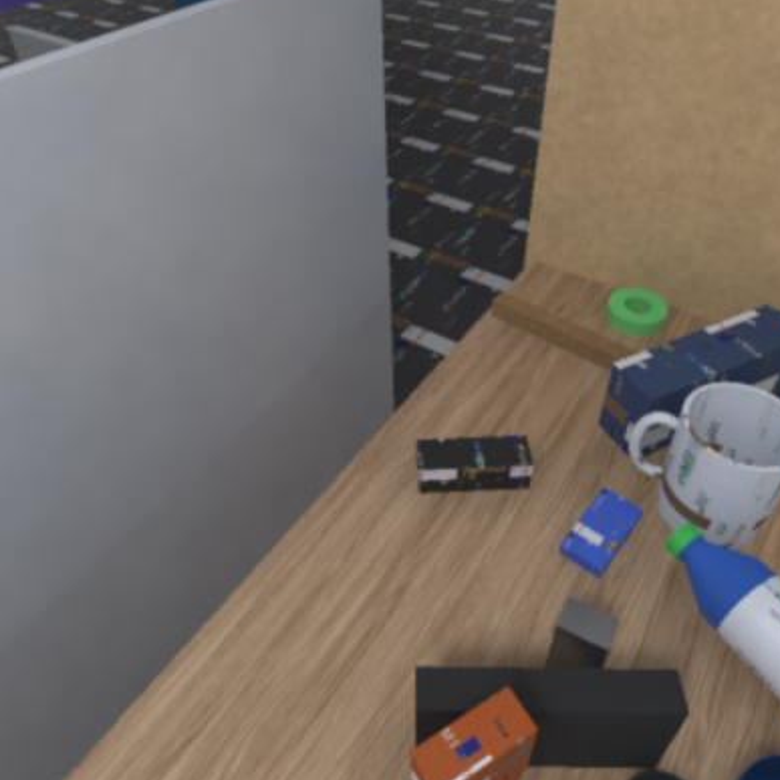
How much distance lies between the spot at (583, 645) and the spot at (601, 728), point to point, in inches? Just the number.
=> 2.1
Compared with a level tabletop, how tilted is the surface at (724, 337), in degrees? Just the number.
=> 0
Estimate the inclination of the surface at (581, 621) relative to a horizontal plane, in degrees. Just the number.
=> 1
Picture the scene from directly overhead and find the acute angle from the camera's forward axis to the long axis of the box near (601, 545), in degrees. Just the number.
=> 42
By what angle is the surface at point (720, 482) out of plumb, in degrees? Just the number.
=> 1
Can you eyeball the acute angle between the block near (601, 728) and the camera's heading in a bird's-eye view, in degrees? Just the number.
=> 86
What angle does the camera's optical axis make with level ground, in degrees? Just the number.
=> 45
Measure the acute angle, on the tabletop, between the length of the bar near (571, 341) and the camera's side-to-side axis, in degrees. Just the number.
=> 40
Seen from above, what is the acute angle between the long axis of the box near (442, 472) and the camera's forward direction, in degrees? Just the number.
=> 90
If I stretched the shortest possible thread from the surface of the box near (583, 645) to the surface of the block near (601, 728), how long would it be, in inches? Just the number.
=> 0.7
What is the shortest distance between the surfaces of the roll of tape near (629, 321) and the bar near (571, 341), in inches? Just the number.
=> 1.9
